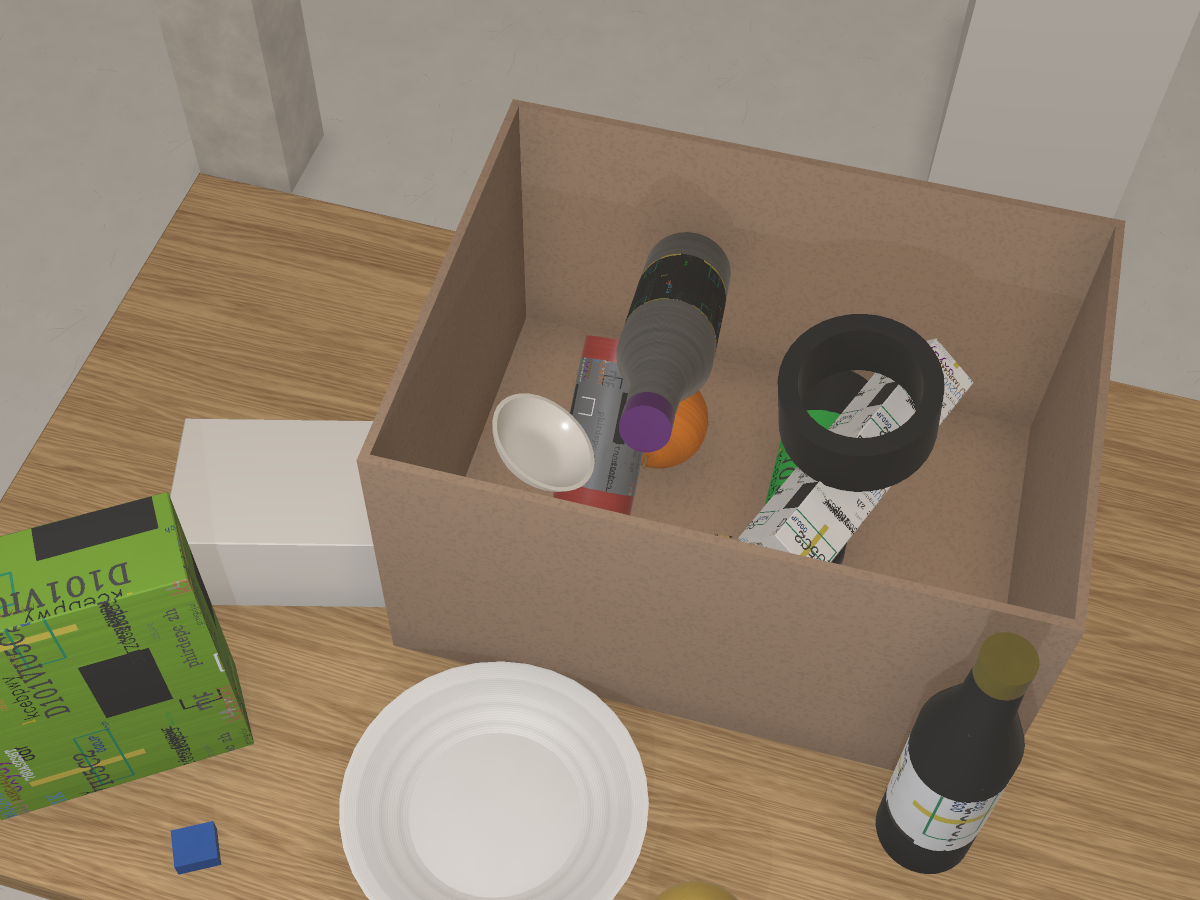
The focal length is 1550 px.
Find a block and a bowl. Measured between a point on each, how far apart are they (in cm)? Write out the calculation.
Block: at (195, 847), depth: about 94.4 cm
Bowl: at (542, 443), depth: about 101.9 cm
Gap across the image: about 32.3 cm
Depth gap = 101.9 - 94.4 = 7.5 cm
Distance = sqrt(gap across the image^2 + depth gap^2) = sqrt(32.3^2 + 7.5^2) = 33.2 cm
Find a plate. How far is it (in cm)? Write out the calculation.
Pixel: (494, 791)
Opposite edges: (343, 780), (646, 780)
Apparent size = 646 - 343 = 303 px
Real size: about 18.8 cm
Depth = focal length * real size / apparent size = 1550 * 18.8 / 303 = 96.2 cm
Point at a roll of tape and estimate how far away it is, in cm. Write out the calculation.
Pixel: (865, 352)
Opposite edges: (861, 314), (861, 491)
Apparent size = 491 - 314 = 177 px
Real size: about 11.1 cm
Depth = focal length * real size / apparent size = 1550 * 11.1 / 177 = 97.2 cm
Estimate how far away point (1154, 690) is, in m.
1.029
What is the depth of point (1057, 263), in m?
1.006
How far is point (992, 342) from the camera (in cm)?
108.3
